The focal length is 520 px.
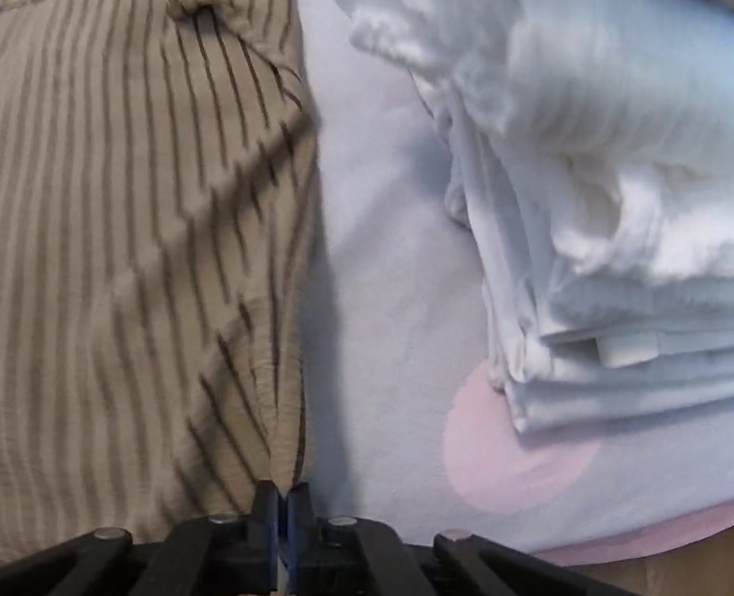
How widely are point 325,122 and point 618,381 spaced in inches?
5.88

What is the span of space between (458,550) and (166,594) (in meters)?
0.048

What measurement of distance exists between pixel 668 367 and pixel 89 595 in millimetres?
171

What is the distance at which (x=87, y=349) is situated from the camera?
0.187 metres

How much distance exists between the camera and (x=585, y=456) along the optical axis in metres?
0.161

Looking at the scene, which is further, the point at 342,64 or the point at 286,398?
the point at 342,64

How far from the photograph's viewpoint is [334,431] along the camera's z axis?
172 millimetres

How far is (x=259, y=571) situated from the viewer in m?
0.080

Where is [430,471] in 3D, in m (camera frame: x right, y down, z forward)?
(0.022, 0.057, 0.165)

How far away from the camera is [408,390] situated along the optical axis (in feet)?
0.574

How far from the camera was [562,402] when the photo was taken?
150 millimetres

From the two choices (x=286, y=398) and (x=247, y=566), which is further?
(x=286, y=398)

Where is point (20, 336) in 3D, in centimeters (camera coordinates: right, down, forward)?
(-15.2, 1.4, 19.2)

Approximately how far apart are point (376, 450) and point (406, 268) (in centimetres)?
6.6

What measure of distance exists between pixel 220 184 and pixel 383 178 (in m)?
0.063

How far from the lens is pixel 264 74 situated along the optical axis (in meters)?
0.207

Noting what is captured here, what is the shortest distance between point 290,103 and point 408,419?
0.132 m

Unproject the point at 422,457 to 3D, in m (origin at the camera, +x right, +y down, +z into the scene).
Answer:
(0.019, 0.053, 0.167)

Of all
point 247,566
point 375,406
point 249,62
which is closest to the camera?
point 247,566

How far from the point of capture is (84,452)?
0.554ft

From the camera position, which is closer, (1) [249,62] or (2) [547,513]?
(2) [547,513]

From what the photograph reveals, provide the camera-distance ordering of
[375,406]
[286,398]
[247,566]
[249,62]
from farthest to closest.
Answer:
[249,62], [375,406], [286,398], [247,566]

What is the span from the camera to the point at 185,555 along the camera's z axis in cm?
7.1
